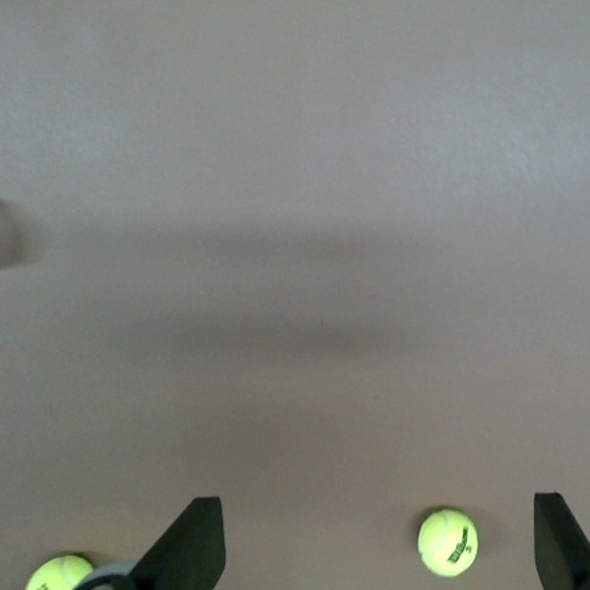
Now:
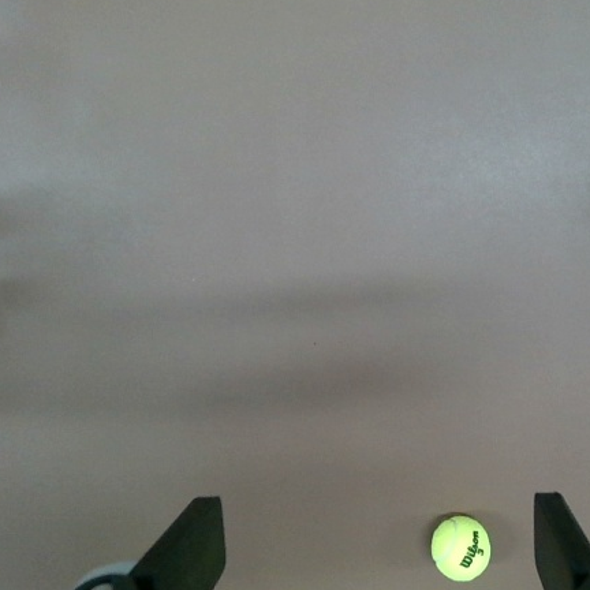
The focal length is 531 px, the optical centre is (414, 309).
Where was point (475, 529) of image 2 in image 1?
[466, 525]
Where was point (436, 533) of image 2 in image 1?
[424, 525]
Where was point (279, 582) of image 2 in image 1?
[258, 558]
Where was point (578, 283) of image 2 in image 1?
out of view
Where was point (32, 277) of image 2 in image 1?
[23, 221]
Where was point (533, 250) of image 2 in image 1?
[559, 252]
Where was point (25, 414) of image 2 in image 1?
[5, 364]
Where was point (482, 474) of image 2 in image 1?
[477, 472]
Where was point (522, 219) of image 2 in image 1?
[552, 219]
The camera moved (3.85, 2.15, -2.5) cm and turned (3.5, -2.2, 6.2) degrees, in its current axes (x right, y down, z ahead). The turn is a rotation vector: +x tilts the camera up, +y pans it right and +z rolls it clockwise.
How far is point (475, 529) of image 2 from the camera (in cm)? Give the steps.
Match in image 1: (466, 525)
Lens distortion: small
With the camera's turn undone = (466, 525) rotated by (-3.5, 2.2, -6.2) degrees = (514, 557)
Shift in x = 514 − 475 = 39 px
Pixels from centre = 514 − 414 = 100 px
Depth = (focal length × move right − pixels from centre × move ahead) ÷ shift = (531 × 3.85 − 100 × (-2.5)) ÷ 39 = (2044.35 − (-250)) ÷ 39 = 2294.35 ÷ 39 = 58.8 cm
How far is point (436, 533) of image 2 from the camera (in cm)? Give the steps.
Match in image 1: (424, 525)
Lens distortion: small
With the camera's turn undone = (424, 525) rotated by (-3.5, 2.2, -6.2) degrees = (471, 561)
Shift in x = 471 − 436 = 35 px
Pixels from centre = 471 − 414 = 57 px
Depth = (focal length × move right − pixels from centre × move ahead) ÷ shift = (531 × 3.85 − 57 × (-2.5)) ÷ 35 = (2044.35 − (-142.5)) ÷ 35 = 2186.85 ÷ 35 = 62.5 cm
